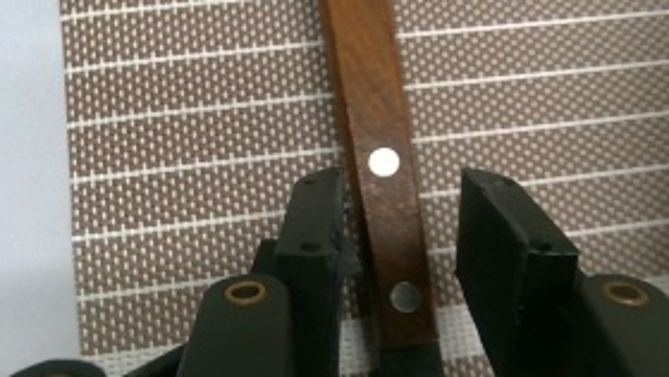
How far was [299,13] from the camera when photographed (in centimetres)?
12.4

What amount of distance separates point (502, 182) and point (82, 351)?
92mm

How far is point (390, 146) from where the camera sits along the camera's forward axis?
3.70 inches

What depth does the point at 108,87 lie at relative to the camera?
0.394ft

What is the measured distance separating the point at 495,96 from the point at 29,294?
0.113 meters

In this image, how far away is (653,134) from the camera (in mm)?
120

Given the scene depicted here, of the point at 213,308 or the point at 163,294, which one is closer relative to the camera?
the point at 213,308

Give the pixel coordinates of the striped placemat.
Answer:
(201, 99)

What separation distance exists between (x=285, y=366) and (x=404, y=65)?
8.5cm

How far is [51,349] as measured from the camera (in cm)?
11.0

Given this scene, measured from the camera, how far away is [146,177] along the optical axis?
0.382ft

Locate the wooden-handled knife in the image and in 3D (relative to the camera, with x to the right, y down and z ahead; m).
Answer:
(383,206), at (0.009, 0.003, 0.092)

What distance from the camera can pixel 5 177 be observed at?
116 mm

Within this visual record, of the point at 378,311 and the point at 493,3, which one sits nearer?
the point at 378,311

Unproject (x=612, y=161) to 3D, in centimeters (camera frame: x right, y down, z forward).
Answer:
(6.5, -0.6, 11.9)

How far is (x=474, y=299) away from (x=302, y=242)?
0.034 m

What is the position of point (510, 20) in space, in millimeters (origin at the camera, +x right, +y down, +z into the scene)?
(42, -41, 125)

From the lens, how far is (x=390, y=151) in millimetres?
94
